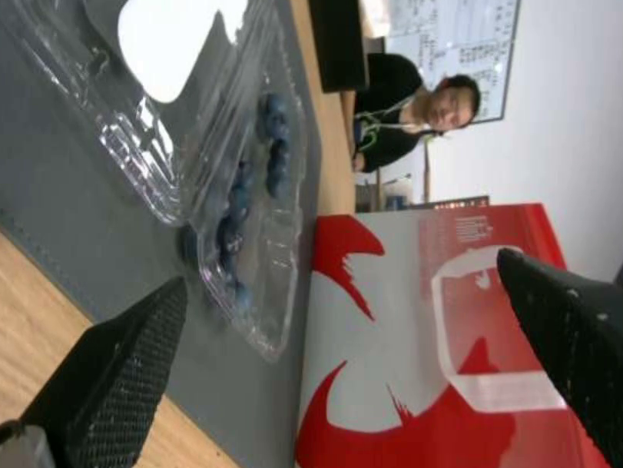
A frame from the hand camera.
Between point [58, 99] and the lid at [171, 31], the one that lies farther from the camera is the lid at [171, 31].
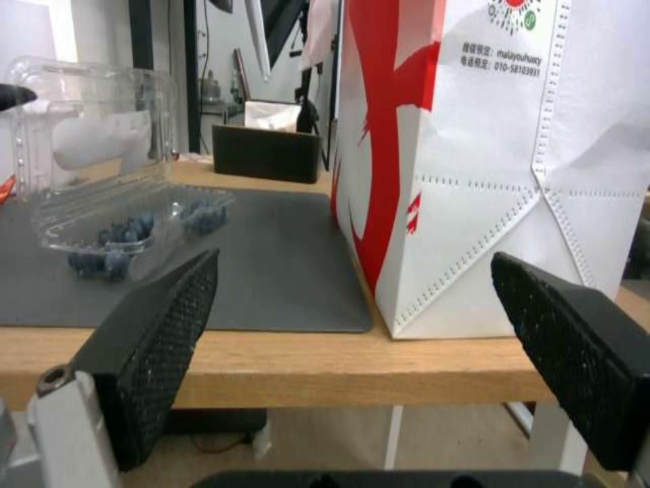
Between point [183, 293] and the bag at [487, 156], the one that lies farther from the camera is the bag at [487, 156].
